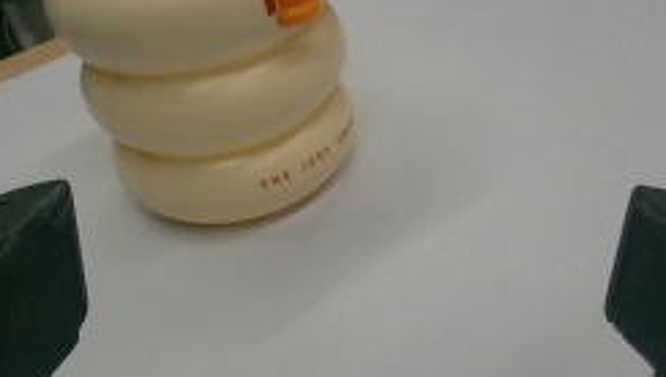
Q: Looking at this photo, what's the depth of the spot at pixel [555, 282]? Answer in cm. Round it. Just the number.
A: 19
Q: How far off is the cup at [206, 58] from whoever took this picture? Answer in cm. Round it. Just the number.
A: 19
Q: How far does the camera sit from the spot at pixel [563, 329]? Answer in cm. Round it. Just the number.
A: 17
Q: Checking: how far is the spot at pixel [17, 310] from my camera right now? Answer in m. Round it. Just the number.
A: 0.07
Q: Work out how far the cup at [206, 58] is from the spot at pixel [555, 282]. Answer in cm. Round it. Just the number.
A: 13
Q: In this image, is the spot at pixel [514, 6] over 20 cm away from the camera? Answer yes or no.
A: Yes.
